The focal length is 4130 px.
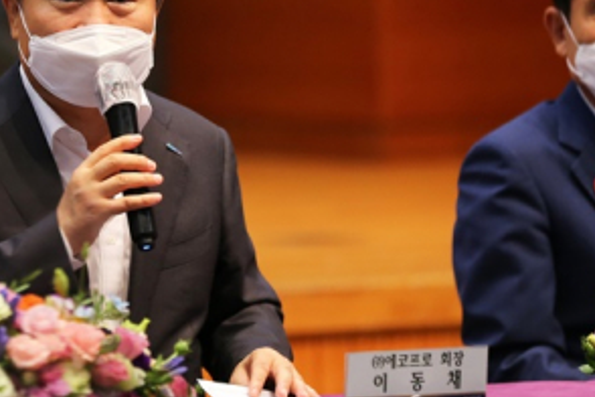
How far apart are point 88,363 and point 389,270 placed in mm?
6016

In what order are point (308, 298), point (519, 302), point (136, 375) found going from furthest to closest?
point (308, 298) > point (519, 302) > point (136, 375)

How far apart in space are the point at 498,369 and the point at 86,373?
7.53ft

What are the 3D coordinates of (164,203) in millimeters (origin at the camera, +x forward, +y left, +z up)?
(6338, 204, -8)

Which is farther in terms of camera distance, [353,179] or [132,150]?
[353,179]

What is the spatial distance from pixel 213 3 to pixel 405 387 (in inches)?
490

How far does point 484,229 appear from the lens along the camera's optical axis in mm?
7027

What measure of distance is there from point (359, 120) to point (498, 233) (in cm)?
985

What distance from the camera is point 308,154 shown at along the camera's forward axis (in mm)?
17020

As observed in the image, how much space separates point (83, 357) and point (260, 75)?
1291 centimetres

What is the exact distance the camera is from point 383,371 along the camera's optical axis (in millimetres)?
5400

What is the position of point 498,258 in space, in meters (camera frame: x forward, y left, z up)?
(6.93, -0.34, -0.10)

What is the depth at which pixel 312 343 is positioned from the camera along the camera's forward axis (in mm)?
10059

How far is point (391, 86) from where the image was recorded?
16741 millimetres

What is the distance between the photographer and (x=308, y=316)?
10.0 m

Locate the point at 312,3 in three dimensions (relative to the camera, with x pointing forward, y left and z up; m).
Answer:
(17.12, -0.06, 0.81)

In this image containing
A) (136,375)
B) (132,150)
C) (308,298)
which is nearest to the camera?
(136,375)

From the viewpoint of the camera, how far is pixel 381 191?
1454cm

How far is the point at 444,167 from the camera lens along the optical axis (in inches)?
636

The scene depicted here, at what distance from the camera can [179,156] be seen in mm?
6431

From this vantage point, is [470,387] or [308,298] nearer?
[470,387]

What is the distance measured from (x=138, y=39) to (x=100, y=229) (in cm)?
55

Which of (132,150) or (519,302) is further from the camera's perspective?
(519,302)
